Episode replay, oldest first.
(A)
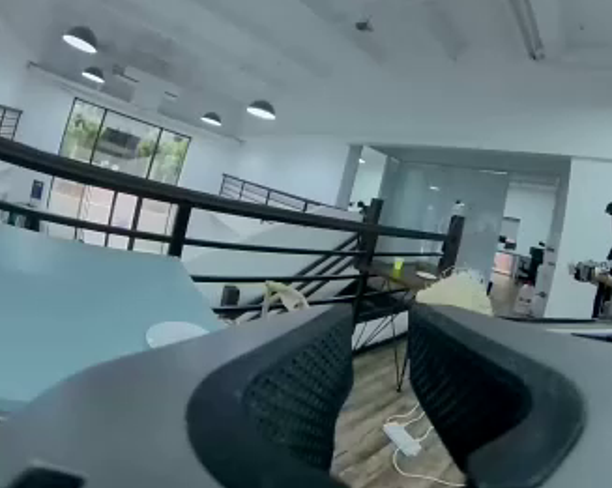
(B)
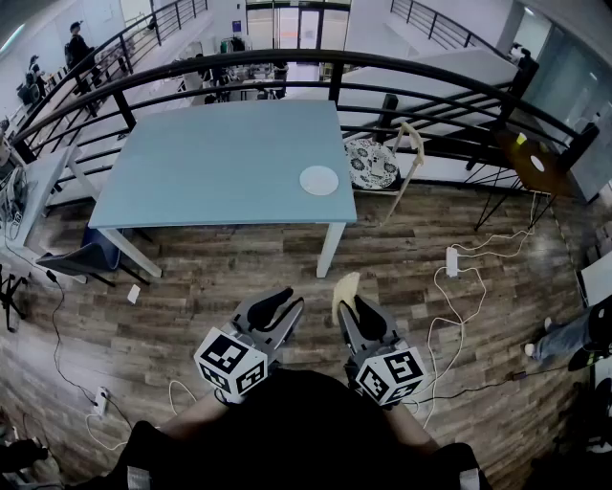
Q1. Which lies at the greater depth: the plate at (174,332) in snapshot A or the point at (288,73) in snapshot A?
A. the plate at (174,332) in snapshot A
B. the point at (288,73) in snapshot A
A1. B

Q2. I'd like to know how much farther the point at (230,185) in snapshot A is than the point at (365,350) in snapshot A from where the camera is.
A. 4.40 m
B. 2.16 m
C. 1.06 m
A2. A

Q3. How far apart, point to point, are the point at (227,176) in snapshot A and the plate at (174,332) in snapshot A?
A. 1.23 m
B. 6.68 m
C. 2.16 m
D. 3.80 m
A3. B

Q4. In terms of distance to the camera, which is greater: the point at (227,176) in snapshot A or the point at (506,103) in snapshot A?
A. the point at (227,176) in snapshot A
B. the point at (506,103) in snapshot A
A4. A

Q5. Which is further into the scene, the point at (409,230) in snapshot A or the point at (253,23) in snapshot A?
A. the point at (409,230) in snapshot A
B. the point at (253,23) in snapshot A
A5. B

